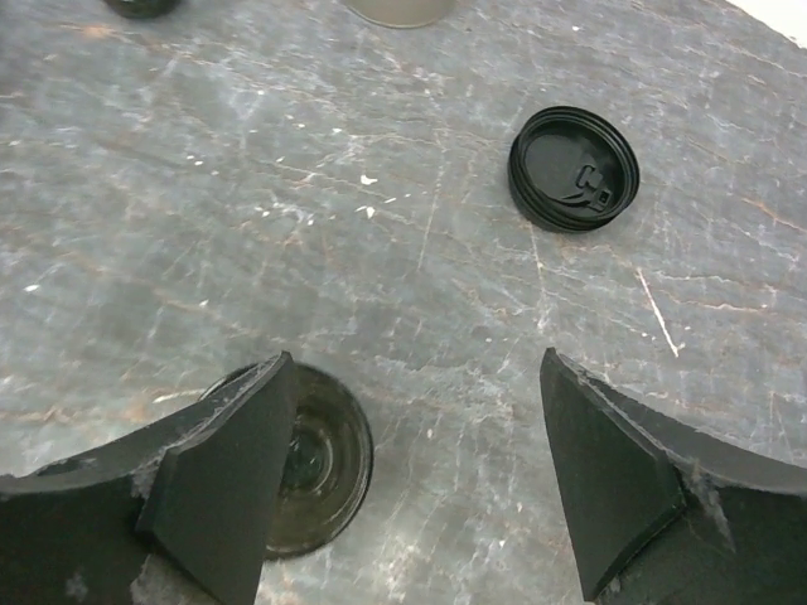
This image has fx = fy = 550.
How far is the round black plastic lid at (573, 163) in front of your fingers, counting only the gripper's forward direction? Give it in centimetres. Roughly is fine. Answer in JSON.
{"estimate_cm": 25}
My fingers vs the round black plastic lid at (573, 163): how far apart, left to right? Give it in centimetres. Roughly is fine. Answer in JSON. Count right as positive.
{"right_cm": 11}
